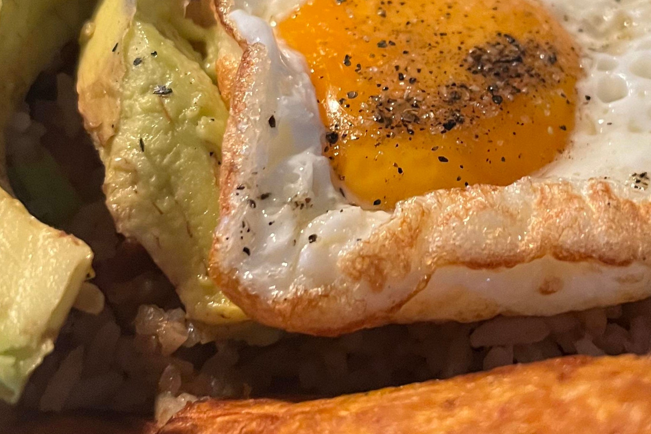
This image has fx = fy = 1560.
The straight-line distance between the egg yolk at x=435, y=83 and the fried egg at x=519, y=92 is 1.3 cm.
